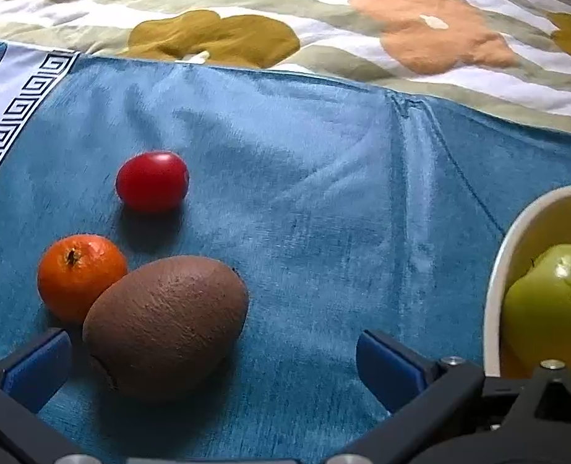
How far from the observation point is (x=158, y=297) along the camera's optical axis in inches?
6.18

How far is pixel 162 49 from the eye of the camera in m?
0.617

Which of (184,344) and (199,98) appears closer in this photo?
(184,344)

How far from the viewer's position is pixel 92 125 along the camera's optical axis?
251 mm

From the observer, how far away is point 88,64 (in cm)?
28.8

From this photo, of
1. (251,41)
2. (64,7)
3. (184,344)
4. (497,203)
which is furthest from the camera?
(64,7)

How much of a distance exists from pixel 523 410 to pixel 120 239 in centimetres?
18.5

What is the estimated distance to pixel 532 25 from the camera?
29.26 inches

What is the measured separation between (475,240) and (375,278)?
0.061 metres

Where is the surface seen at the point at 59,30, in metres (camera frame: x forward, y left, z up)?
(0.654, 0.368, 0.341)

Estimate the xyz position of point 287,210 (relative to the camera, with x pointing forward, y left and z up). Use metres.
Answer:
(0.225, -0.001, 0.010)

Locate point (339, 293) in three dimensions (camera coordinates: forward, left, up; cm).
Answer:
(20.1, -2.4, -2.7)

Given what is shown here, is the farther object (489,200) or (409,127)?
(409,127)

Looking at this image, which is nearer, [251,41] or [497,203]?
[497,203]

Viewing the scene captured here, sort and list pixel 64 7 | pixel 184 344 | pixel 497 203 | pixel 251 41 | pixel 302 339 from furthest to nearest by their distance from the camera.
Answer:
pixel 64 7 > pixel 251 41 > pixel 497 203 > pixel 302 339 > pixel 184 344

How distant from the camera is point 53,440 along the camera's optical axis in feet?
0.194

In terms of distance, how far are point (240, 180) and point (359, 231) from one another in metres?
0.065

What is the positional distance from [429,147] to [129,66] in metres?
0.201

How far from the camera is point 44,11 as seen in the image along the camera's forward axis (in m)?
0.686

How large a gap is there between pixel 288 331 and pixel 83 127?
0.170 meters

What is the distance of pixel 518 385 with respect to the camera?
8.6 centimetres

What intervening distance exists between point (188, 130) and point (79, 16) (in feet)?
1.967

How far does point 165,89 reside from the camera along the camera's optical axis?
273 millimetres
